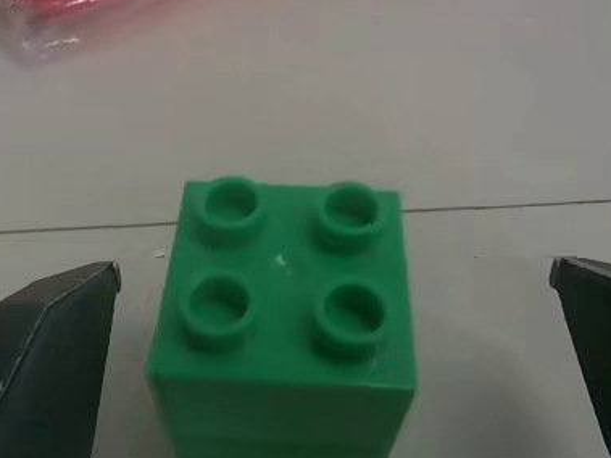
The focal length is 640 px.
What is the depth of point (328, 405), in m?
0.08
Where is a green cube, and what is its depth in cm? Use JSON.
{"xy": [289, 331], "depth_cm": 7.9}
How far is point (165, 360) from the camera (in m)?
0.08
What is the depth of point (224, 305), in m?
0.08
